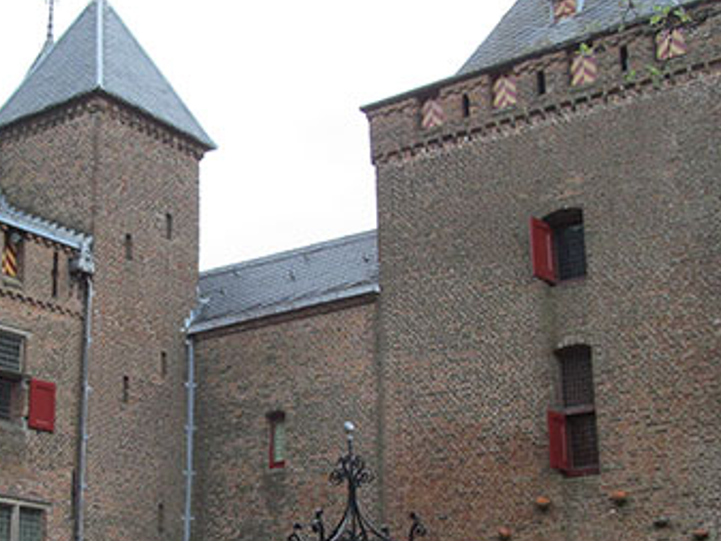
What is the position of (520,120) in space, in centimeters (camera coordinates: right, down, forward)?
(266, -250, 2308)

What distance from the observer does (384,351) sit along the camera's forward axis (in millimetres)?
23191

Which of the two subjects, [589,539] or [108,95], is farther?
[108,95]

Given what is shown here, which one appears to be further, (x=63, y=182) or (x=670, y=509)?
(x=63, y=182)

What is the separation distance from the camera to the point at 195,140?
26735 mm

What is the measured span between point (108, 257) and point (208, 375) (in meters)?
3.04

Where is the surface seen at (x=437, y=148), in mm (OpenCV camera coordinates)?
(1320, -2128, 23845)

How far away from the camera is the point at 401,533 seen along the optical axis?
22089 mm

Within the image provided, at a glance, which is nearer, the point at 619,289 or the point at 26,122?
the point at 619,289

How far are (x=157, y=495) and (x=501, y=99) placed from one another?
30.6ft

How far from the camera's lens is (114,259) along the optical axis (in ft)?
80.2

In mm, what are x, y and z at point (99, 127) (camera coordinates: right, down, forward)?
(-4907, -2713, 24748)

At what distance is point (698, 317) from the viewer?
806 inches

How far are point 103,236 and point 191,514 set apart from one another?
5.47m

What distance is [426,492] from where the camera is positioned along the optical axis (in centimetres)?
2196

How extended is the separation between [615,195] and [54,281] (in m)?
9.58

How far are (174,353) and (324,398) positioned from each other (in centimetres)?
331

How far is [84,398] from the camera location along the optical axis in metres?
22.9

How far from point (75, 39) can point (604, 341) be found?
1262 centimetres

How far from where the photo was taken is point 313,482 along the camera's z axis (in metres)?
23.4

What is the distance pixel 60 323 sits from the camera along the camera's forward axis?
23.0 metres
